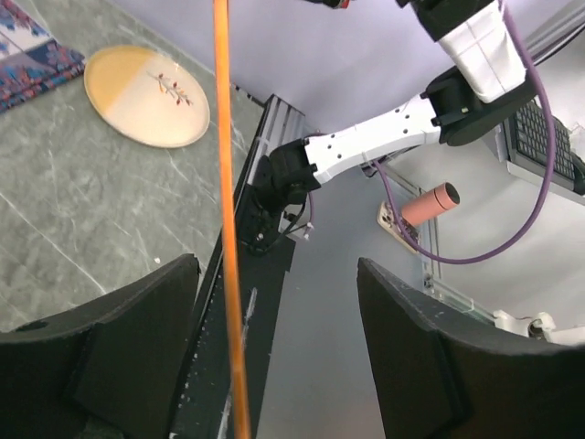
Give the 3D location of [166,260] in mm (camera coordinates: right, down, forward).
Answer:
(-181, 56, 520)

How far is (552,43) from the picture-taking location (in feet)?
2.192

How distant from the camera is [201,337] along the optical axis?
19.81 inches

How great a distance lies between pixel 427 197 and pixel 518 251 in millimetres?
723

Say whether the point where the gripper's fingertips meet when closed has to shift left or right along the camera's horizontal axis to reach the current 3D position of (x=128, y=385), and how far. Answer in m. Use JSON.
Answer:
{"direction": "left", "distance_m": 0.033}

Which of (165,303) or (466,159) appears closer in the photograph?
(165,303)

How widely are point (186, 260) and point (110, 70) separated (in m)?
0.584

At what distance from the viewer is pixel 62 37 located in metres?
0.568

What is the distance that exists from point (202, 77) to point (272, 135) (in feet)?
0.600

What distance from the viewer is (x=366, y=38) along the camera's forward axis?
27.61 inches

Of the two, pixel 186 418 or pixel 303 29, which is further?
pixel 303 29

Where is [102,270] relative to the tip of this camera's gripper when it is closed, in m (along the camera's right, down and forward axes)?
(-0.240, 0.046, 0.315)

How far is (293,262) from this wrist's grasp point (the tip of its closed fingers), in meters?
0.507

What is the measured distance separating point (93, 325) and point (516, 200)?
4.166 feet

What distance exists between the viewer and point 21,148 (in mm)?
465

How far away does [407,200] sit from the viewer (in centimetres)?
98.8

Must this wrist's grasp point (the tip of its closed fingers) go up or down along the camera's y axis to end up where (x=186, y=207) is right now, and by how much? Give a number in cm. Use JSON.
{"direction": "up", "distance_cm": 4.1}

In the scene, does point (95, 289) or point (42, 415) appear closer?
point (42, 415)

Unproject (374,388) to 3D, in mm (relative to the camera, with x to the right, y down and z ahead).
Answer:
(150, 301, 644)

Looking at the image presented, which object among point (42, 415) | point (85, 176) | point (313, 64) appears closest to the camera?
point (42, 415)

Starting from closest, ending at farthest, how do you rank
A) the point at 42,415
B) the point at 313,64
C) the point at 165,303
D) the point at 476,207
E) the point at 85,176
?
the point at 42,415 < the point at 165,303 < the point at 85,176 < the point at 313,64 < the point at 476,207

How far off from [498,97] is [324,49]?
39.7 centimetres

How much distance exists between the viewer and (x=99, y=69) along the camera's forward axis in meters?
0.573

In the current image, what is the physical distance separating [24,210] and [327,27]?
597mm

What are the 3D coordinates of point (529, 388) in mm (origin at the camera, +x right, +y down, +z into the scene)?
(31, 22, 46)

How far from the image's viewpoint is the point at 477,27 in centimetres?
33.6

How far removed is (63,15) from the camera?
0.586 meters
